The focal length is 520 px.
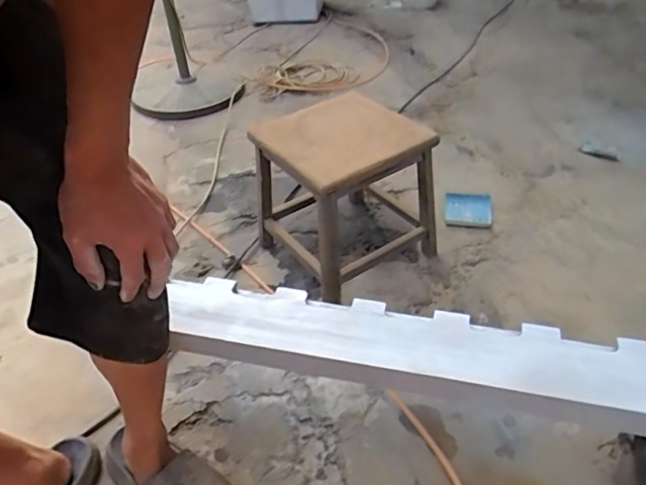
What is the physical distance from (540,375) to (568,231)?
2.063 feet

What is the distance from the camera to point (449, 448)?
0.822m

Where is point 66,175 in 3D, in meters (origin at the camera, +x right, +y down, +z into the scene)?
(-0.224, -0.058, 0.451)

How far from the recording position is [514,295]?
3.435ft

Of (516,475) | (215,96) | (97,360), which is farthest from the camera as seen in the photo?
(215,96)

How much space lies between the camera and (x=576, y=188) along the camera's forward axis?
130.1cm

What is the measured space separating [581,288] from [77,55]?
0.969 m

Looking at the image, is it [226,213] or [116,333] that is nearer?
[116,333]

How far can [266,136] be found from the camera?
101.7 centimetres

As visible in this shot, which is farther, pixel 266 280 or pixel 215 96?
pixel 215 96

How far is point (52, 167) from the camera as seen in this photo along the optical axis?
0.457 meters

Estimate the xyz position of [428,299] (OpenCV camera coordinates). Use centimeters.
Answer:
(21.9, 11.9, 107.5)

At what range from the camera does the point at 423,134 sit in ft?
3.247

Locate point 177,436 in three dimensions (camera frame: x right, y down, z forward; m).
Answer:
(-0.242, 0.322, 0.859)

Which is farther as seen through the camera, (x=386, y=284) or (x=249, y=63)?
(x=249, y=63)

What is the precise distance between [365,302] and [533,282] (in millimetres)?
468

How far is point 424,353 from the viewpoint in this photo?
70.7cm

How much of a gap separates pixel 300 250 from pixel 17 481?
0.603 meters

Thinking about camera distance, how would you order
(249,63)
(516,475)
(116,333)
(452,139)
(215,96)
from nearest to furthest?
1. (116,333)
2. (516,475)
3. (452,139)
4. (215,96)
5. (249,63)

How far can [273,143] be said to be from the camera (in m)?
1.006

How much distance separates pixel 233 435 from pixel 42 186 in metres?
0.550

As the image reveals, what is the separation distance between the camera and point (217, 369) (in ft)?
3.185

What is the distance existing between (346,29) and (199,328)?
189.1cm
